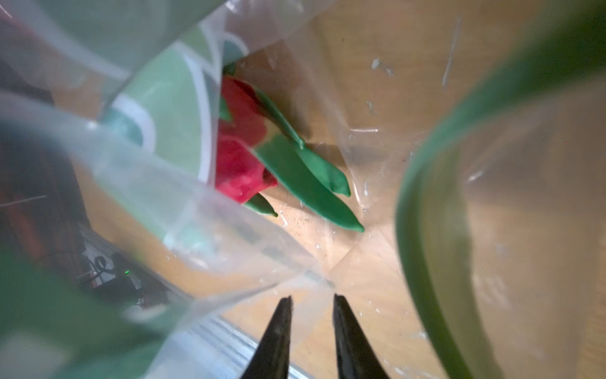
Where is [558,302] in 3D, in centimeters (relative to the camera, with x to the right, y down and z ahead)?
(14.3, 6.1, 12.0)

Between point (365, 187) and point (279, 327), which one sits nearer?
point (279, 327)

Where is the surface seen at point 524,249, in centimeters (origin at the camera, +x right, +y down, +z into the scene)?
(12.5, 3.3, 12.2)

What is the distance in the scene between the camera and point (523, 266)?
124mm

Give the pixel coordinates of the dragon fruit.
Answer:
(241, 154)

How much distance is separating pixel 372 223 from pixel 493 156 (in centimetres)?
8.1

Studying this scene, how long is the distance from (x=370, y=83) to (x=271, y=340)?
142mm

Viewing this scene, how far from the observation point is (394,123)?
0.139m

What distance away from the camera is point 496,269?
0.131 m

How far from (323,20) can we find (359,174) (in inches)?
3.99

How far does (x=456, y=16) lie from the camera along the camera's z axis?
112 millimetres

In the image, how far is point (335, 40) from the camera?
143 millimetres

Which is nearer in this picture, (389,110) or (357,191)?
(389,110)

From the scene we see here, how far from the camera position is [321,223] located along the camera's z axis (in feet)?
0.608

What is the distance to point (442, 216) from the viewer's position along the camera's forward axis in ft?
0.453

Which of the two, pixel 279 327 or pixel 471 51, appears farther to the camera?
pixel 471 51

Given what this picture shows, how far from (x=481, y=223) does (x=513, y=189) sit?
0.94 inches

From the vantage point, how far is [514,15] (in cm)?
10.2
